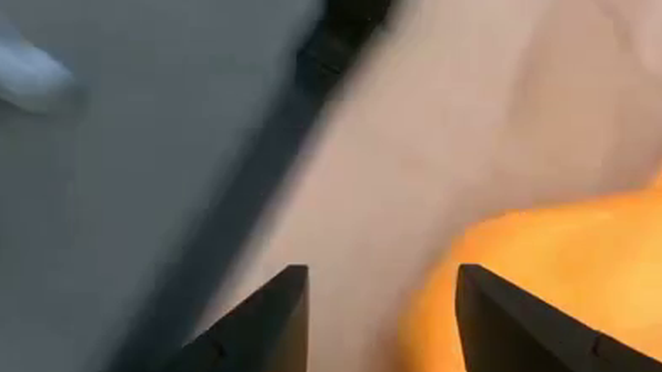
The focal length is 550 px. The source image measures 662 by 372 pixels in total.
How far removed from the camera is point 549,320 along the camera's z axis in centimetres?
8.0

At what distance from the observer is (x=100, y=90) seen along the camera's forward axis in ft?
0.59

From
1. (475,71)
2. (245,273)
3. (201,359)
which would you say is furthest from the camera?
(475,71)

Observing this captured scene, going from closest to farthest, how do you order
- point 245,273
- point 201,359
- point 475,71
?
point 201,359 < point 245,273 < point 475,71

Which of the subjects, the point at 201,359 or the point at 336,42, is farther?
the point at 336,42

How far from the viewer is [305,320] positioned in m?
0.09

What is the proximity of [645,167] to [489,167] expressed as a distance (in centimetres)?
7.2

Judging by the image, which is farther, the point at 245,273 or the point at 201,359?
the point at 245,273

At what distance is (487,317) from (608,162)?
0.16m

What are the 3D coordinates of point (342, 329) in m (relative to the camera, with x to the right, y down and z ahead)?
(0.004, 0.045, 0.171)

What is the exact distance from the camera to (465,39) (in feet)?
0.73

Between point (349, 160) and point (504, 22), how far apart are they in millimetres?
98

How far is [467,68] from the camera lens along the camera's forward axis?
21.7 cm

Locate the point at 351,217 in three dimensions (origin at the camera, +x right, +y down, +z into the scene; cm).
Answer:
(0.7, 1.1, 18.4)

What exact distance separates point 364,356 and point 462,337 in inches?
2.92

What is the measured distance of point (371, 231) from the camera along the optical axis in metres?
0.18

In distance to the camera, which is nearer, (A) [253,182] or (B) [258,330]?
(B) [258,330]

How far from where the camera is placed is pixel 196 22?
0.20 m

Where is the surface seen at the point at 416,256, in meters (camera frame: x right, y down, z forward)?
(0.029, 0.024, 0.185)

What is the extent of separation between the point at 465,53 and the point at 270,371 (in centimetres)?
18.1

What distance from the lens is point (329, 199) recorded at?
0.18 metres

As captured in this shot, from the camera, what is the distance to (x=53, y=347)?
0.493ft

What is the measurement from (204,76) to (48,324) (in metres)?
0.09
